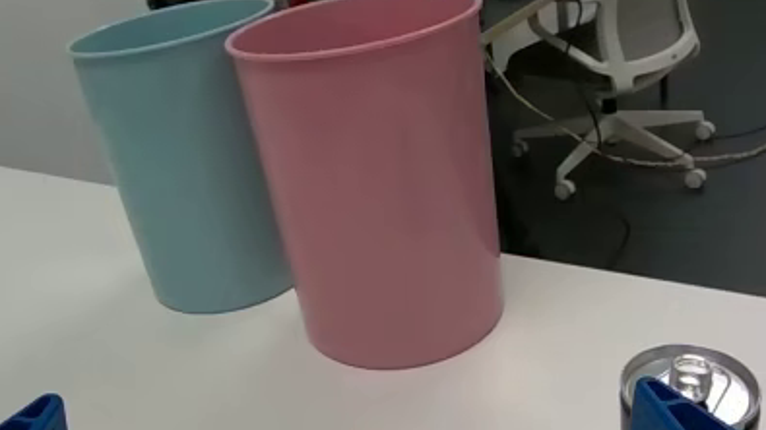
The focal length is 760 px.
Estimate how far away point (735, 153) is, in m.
2.566
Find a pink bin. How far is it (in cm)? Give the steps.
Position in the image: (377, 159)
Endpoints: (270, 188), (488, 170)
Span in pixels = √((488 - 270)² + (188 - 170)²) = 219 px
True span ≈ 14.0 cm
Distance = focal length · true span / span in pixels = 760 · 14.0 / 219 = 48.6 cm
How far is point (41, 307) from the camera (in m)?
0.674
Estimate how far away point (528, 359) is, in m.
0.494
